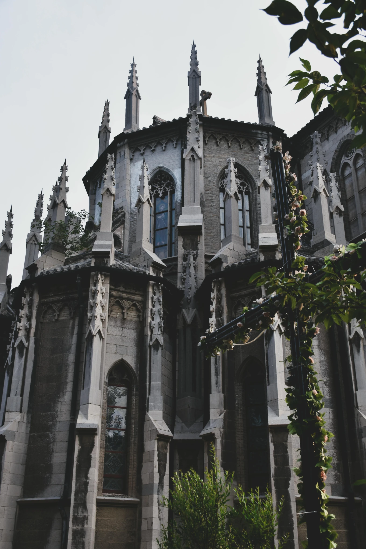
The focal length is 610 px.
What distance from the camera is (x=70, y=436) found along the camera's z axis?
1669 cm

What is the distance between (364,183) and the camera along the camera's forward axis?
2417 cm

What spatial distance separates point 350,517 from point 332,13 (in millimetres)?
13902

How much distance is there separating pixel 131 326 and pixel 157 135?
11.4 m

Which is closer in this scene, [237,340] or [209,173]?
[237,340]

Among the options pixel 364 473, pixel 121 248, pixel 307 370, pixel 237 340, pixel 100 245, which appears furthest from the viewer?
pixel 121 248

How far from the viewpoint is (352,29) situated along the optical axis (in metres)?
5.02

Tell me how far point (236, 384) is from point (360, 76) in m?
14.1

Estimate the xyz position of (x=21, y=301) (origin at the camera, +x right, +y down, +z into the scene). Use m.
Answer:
(-5.38, 0.89, 20.14)

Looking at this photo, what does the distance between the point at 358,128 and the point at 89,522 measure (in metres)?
13.1

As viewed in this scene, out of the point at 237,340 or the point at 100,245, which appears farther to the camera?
the point at 100,245

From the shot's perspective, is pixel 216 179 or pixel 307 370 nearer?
pixel 307 370

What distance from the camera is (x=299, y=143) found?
27797 millimetres

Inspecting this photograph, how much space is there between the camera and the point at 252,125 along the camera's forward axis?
2683cm

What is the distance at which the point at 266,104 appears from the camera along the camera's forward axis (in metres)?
28.0

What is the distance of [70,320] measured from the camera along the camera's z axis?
18609mm

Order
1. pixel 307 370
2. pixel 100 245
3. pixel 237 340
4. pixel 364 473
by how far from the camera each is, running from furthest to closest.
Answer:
pixel 100 245 → pixel 364 473 → pixel 237 340 → pixel 307 370

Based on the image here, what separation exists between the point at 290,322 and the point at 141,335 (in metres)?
11.0

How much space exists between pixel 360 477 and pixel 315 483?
378 inches

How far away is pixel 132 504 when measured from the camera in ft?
53.5

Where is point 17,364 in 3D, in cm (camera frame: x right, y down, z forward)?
(-490, 265, 1791)

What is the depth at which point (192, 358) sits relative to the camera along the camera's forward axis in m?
19.5

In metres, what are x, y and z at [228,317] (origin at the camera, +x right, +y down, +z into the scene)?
(1.41, 1.32, 18.81)
